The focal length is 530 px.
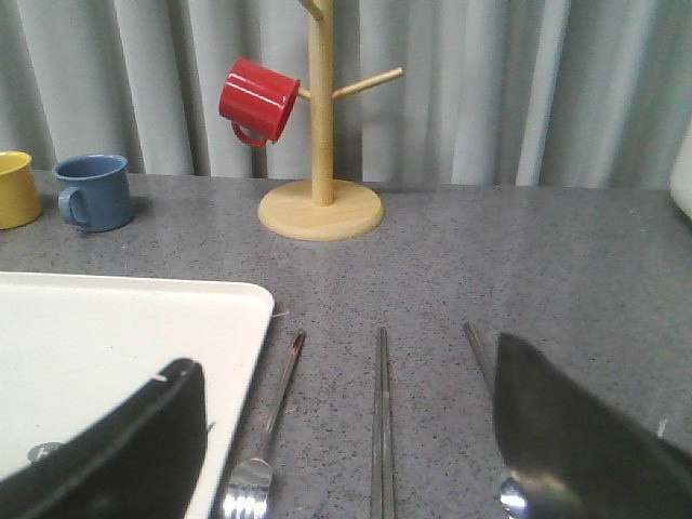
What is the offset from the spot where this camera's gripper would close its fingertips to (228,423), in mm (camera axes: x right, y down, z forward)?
(-79, 86, 242)

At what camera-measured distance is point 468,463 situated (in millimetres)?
335

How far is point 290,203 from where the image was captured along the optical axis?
0.627 metres

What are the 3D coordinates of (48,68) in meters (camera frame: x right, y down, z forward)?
(-0.368, -0.223, 0.672)

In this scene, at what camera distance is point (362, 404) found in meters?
0.375

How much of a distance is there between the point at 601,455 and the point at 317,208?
55.1cm

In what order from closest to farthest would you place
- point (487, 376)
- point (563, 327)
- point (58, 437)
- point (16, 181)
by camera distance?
point (58, 437)
point (487, 376)
point (563, 327)
point (16, 181)

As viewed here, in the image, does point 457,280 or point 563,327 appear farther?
point 457,280

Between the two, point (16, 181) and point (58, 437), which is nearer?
point (58, 437)

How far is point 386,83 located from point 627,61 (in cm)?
28.0

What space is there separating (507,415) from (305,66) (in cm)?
61.1

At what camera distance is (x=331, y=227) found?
1.895 ft

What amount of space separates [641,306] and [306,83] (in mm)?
444

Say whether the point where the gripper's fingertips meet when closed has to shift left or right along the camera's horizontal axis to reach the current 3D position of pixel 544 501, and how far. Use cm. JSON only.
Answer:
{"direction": "right", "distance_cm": 3.2}

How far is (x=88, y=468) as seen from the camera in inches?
2.89

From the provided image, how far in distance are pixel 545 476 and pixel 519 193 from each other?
2.066 ft

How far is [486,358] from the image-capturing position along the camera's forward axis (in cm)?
41.5

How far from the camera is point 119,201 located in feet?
1.929

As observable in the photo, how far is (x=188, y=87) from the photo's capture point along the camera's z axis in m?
0.696

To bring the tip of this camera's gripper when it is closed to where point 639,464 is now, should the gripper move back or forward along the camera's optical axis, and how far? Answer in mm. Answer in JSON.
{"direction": "back", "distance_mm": 46}

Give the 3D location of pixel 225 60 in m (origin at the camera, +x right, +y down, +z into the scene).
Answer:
(-0.144, -0.230, 0.659)

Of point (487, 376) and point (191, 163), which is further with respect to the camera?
point (191, 163)

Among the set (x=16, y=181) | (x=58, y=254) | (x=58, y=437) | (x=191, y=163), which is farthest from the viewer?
(x=191, y=163)

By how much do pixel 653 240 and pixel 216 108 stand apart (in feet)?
1.756

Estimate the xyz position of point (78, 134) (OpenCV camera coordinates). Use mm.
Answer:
(-355, -151, 721)

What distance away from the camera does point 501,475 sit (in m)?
0.327

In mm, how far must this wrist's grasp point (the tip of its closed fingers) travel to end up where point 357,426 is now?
258
